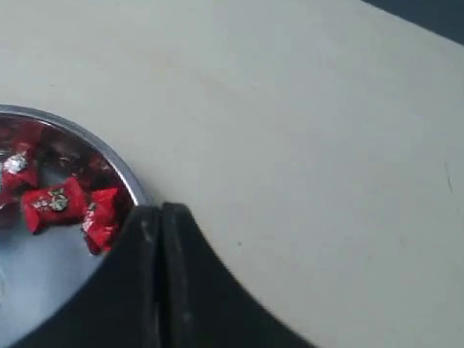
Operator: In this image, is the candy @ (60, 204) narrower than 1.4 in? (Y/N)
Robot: Y.
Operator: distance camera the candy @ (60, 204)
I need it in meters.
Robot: 0.311 m.
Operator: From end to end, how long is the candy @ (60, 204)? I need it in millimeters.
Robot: 40 mm.
